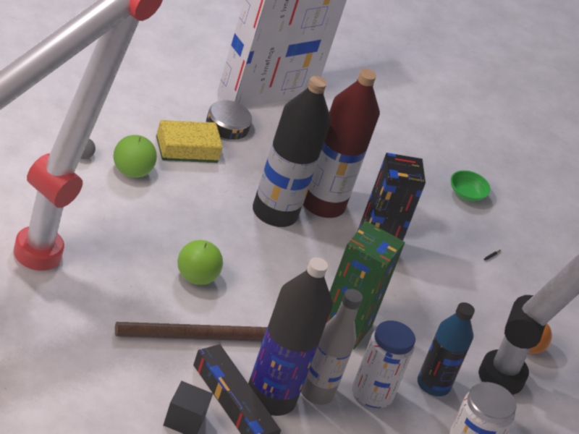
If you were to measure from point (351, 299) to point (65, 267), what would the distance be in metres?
0.538

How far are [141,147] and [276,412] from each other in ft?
1.974

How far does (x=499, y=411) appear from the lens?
11.341 ft

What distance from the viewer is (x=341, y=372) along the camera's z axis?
3477 millimetres

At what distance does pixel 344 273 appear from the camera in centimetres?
355.3

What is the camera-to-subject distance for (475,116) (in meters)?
4.225

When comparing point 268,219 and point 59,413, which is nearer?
point 59,413

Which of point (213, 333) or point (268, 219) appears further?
point (268, 219)

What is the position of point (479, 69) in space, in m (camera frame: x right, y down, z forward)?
(0.395, -0.306, 4.350)

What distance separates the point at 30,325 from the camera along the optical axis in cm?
348.4

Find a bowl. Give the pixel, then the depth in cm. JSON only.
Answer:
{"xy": [470, 185], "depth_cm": 404.7}

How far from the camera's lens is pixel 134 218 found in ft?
12.282

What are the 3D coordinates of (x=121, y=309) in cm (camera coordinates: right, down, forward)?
(-28.7, 15.7, 356.5)

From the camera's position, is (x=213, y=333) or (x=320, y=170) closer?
(x=213, y=333)

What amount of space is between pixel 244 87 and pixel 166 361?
718 millimetres

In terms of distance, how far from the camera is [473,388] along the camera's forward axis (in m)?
3.484

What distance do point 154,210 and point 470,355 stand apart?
62.4cm

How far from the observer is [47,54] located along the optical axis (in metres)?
3.219
